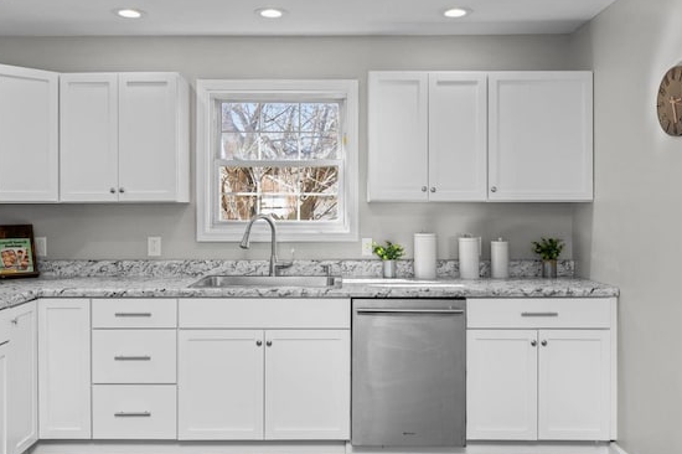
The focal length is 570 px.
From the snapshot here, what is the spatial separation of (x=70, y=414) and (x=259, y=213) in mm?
1535

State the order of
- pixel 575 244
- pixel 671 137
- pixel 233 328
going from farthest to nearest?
pixel 575 244
pixel 233 328
pixel 671 137

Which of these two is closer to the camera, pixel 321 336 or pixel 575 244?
pixel 321 336

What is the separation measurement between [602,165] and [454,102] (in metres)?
0.88

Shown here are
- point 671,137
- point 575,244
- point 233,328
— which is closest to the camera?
point 671,137

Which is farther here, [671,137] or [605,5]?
[605,5]

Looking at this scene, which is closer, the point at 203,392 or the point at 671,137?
the point at 671,137

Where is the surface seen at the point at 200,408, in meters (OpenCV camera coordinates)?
(-0.73, 0.94, 2.93)

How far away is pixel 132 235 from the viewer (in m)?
3.55

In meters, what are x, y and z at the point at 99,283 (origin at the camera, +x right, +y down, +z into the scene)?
(-1.34, 0.31, 3.15)

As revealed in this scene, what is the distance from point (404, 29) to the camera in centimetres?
338

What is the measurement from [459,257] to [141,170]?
1.94 metres

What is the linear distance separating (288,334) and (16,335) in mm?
1299

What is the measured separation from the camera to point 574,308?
291cm

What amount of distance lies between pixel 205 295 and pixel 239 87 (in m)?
1.33

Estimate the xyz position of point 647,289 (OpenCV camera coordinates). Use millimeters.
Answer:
(1425, 290, 2627)

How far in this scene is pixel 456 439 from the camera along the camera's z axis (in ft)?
9.53

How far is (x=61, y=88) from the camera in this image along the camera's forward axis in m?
3.23

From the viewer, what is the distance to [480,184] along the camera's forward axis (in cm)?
326

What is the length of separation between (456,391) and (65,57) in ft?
10.0

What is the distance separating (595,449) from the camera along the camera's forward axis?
2988 mm

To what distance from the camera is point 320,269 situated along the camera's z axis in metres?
3.53

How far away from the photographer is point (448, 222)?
355 cm
